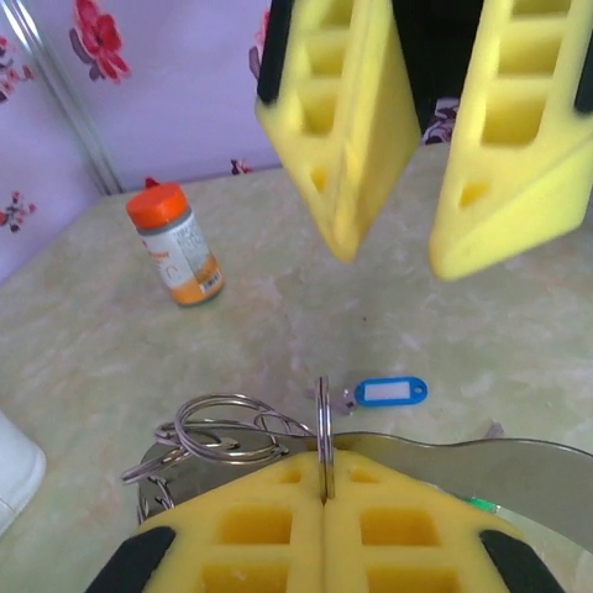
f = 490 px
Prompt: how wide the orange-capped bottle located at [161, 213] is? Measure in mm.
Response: around 49 mm

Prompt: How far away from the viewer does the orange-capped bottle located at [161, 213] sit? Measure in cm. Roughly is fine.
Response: around 42 cm

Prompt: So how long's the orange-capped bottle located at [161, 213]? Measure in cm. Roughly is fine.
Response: around 12 cm

